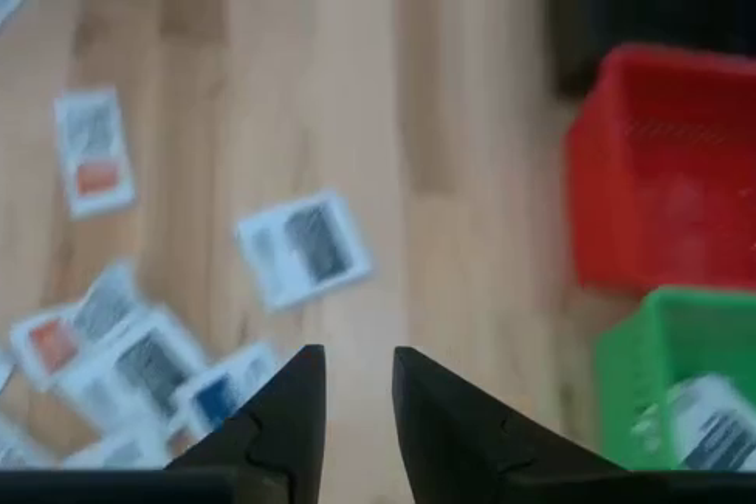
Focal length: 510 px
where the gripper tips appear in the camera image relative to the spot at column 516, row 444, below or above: Above.
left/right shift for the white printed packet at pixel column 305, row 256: Left: 14 millimetres.
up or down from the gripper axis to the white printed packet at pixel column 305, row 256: Down.
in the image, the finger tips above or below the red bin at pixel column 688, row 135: Below.
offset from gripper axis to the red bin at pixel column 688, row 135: Right: 202 millimetres; up: 32 millimetres.
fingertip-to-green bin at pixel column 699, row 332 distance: 225 millimetres.
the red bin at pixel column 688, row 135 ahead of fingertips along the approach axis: 198 millimetres.
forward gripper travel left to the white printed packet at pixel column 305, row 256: 144 millimetres.
